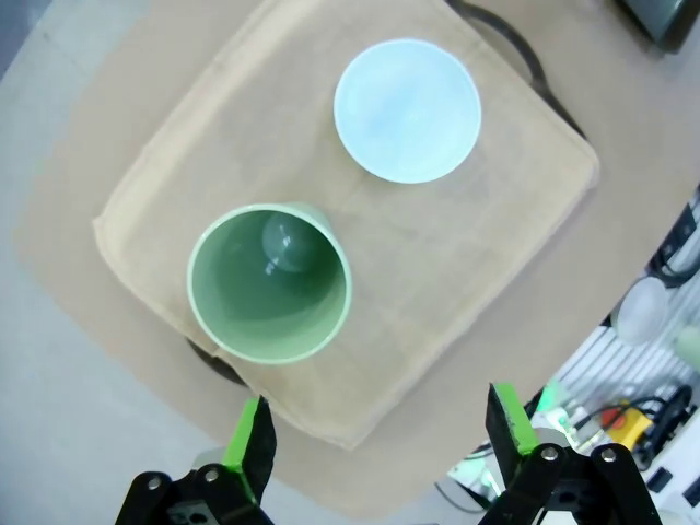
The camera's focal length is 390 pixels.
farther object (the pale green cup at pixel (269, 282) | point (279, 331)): The pale green cup at pixel (269, 282).
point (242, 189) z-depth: 33.3 cm.
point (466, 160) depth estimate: 34.0 cm.
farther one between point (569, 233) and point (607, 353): Point (607, 353).
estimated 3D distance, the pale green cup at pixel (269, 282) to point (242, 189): 8.8 cm.
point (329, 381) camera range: 38.9 cm.
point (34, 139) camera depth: 29.4 cm.
